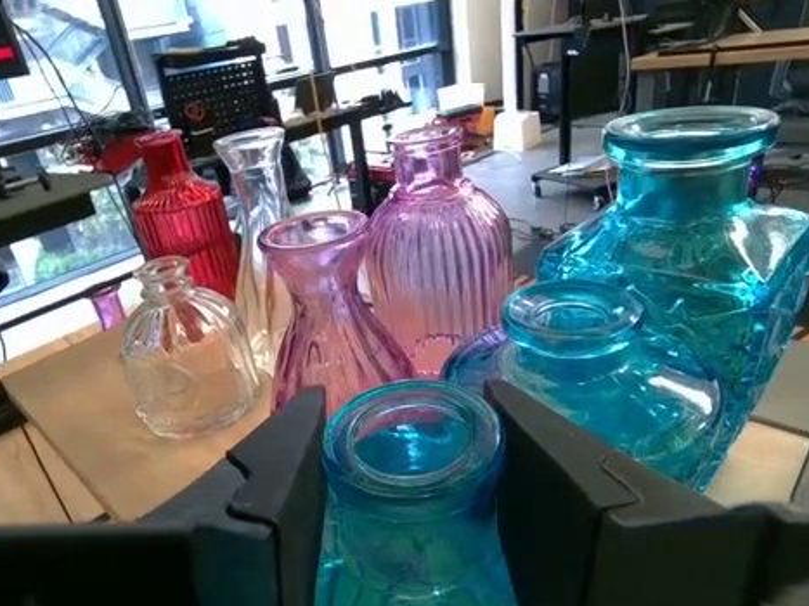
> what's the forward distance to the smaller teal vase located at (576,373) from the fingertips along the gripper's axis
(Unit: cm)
Approx. 2.5 centimetres.
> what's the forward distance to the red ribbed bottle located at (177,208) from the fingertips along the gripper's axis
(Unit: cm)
Approx. 25.8 centimetres.
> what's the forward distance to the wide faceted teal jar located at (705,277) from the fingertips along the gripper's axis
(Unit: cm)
Approx. 5.4 centimetres.
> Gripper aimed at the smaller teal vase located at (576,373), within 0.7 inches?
no
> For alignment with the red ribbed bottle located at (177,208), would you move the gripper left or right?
The answer is left.
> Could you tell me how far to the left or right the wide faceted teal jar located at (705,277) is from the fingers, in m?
Roughly 0.087 metres to the right.
